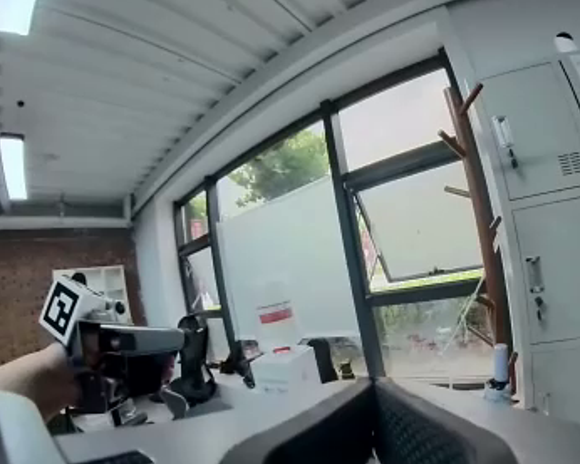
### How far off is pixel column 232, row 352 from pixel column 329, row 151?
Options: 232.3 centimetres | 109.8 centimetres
232.3 centimetres

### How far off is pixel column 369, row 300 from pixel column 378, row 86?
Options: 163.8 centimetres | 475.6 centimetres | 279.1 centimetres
163.8 centimetres

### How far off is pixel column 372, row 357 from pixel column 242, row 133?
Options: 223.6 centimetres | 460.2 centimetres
223.6 centimetres

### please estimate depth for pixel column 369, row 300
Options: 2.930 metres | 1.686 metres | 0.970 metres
1.686 metres

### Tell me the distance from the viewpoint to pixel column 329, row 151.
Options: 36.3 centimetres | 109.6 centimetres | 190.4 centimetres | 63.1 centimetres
190.4 centimetres

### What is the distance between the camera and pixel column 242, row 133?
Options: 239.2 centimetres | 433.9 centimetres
239.2 centimetres

